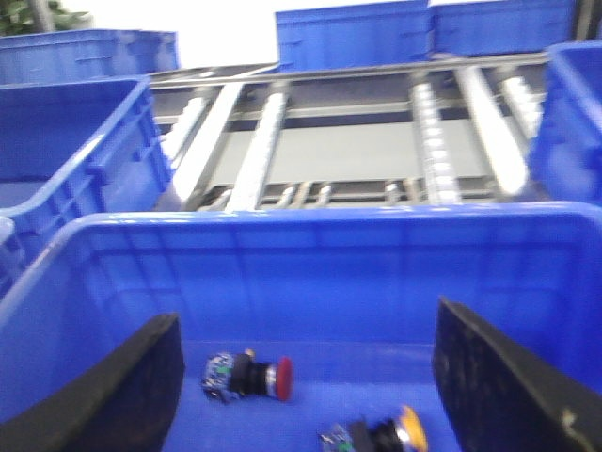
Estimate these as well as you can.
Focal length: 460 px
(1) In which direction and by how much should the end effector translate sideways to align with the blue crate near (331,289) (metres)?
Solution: right: 0.025 m
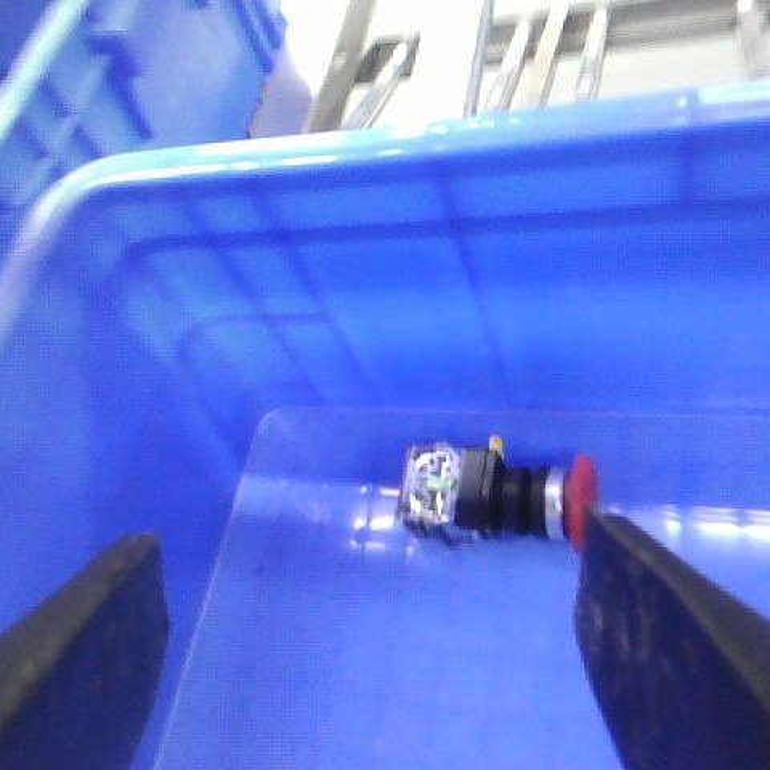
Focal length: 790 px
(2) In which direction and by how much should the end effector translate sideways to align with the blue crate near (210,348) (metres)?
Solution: left: 0.069 m
